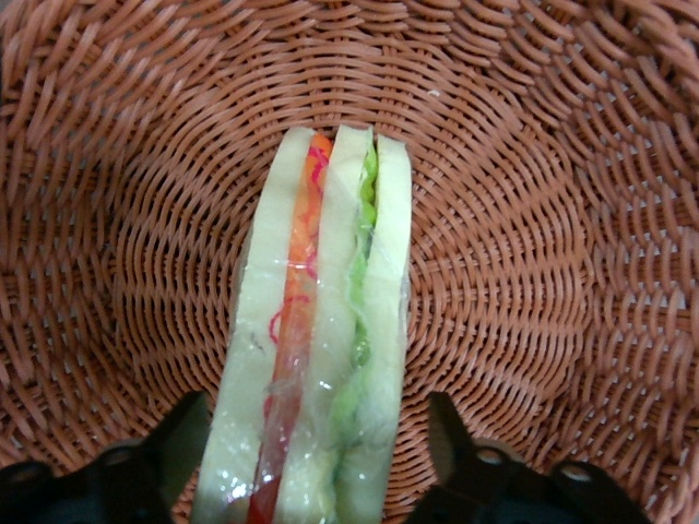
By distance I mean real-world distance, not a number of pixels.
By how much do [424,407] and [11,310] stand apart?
0.583ft

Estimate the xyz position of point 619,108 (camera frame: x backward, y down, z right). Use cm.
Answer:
(-15.0, -5.7, 9.5)

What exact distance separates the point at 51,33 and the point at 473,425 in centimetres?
22.4

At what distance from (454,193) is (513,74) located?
1.98 inches

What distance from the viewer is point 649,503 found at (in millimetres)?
157

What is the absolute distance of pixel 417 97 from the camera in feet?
0.570

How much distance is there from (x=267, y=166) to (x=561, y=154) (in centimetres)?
12.3

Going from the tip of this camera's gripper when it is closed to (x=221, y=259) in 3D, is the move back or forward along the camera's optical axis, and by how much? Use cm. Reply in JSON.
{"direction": "forward", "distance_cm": 2.6}

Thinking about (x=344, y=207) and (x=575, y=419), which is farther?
(x=575, y=419)

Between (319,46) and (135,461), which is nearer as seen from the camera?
(135,461)

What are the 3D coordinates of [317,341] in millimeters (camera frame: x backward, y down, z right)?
(-116, 20, -10)

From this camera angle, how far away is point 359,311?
0.124 meters

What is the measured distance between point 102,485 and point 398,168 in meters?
0.125

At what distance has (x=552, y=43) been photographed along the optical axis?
14.8 cm

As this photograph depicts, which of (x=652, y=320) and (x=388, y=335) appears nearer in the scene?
(x=388, y=335)

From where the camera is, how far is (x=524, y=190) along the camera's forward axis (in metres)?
0.178

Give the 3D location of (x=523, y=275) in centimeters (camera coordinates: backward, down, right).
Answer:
(-18.4, 0.3, 7.5)

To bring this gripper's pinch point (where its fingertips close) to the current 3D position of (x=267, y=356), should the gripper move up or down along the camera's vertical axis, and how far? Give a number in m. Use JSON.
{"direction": "up", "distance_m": 0.029}

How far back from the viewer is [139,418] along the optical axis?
199mm

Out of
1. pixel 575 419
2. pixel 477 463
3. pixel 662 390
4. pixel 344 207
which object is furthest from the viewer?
pixel 575 419

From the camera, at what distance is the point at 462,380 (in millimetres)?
194

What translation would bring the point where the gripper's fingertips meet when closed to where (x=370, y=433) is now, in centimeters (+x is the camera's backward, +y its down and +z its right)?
(5.0, -0.8, 1.7)

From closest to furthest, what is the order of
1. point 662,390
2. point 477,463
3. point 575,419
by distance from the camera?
point 477,463
point 662,390
point 575,419

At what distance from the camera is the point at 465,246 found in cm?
18.5

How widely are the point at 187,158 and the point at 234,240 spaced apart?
0.040 meters

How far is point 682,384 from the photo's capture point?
0.156m

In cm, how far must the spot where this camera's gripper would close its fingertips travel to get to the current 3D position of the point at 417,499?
8.6
